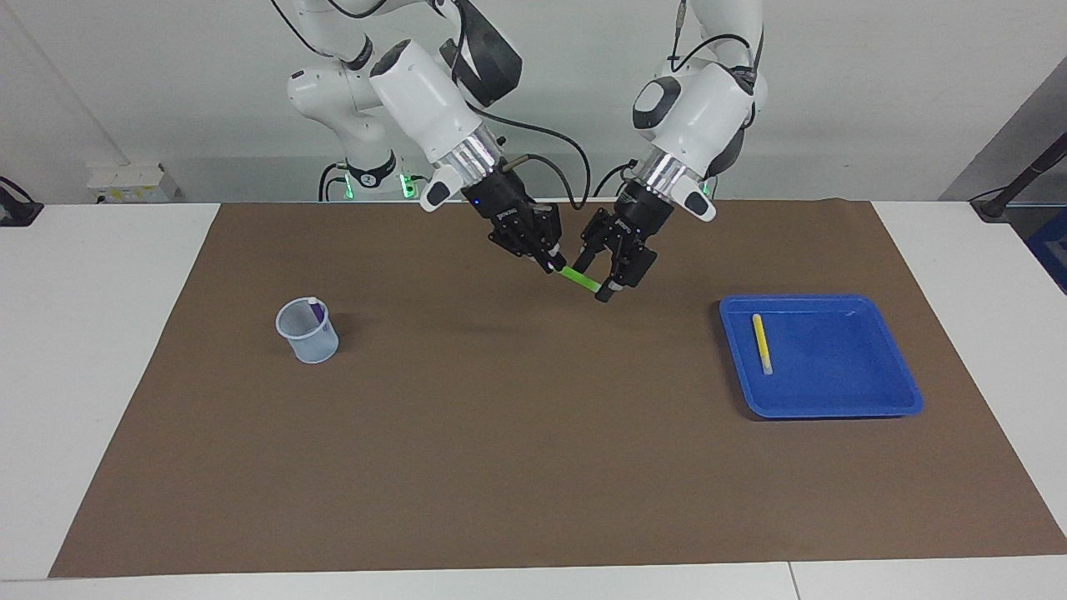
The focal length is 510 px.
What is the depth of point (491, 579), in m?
0.771
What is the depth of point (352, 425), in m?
0.907
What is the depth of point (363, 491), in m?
0.844
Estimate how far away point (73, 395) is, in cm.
92.5
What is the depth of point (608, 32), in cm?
155.6
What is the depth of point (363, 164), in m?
1.258
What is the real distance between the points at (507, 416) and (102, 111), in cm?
177.0
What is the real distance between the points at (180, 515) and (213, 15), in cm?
137.5
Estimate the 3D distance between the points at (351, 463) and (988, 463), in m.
1.103
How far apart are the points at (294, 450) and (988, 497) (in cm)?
117.8
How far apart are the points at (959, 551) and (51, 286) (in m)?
1.754
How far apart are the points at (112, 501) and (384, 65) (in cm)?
81.6
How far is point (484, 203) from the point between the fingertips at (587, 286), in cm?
21.0
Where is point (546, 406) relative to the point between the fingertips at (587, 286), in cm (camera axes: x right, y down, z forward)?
-5.9, 21.6, 15.6
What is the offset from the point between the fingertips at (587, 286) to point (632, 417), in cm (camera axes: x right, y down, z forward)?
9.7, 23.5, 14.5
